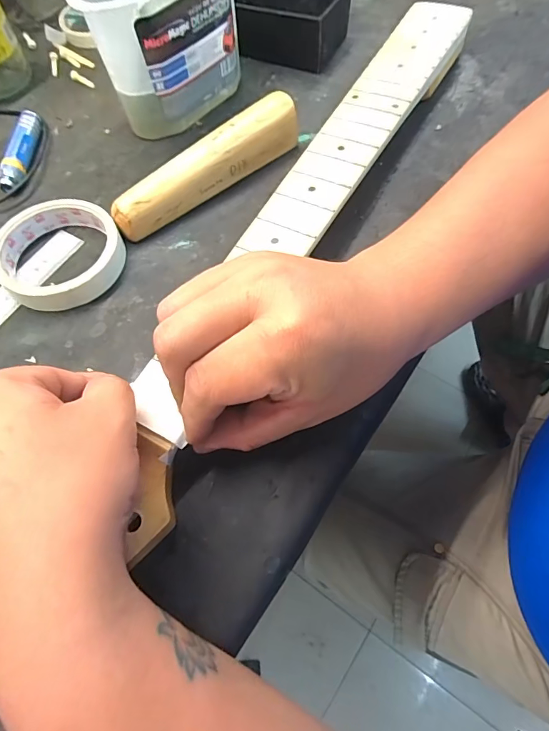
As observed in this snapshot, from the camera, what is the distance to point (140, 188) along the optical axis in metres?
0.31

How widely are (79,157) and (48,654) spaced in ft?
1.27

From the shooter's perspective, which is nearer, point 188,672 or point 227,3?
point 188,672

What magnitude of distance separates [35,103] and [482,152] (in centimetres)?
40.6

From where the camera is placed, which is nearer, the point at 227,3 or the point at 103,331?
the point at 103,331

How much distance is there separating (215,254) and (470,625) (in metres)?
0.40

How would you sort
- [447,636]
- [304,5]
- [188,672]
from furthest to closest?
[304,5]
[447,636]
[188,672]

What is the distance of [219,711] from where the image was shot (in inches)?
5.73

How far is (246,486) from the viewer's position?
238 mm

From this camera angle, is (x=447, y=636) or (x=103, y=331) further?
(x=447, y=636)

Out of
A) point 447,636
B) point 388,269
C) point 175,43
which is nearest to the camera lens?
point 388,269

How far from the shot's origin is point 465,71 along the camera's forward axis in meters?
0.41

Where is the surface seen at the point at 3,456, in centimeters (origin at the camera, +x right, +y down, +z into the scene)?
(-9.8, 3.3, 14.8)

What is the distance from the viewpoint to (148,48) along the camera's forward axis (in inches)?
12.59

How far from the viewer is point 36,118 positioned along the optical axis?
0.38 m

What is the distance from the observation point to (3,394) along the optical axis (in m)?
0.17

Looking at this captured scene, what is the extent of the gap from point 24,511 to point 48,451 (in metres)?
0.02

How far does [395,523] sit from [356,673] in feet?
1.95

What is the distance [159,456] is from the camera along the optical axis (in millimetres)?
221

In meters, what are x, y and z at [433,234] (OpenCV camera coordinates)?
(0.090, -0.073, 0.234)

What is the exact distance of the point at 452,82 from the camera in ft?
1.31

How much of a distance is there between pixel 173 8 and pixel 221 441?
32.1cm

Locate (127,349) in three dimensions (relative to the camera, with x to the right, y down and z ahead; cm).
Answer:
(-10.1, -1.0, 28.2)
